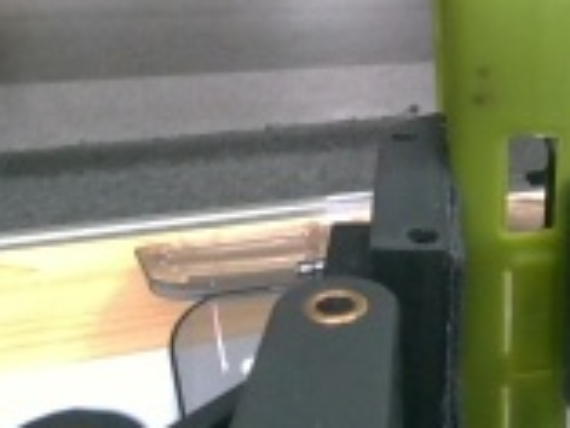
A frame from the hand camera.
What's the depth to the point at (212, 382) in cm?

About 37.4 centimeters

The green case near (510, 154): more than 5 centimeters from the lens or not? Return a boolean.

True

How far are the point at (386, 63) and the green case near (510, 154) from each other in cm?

About 177.3 centimeters

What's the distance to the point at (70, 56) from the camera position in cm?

About 172.0 centimeters

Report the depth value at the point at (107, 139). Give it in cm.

About 152.8 centimeters

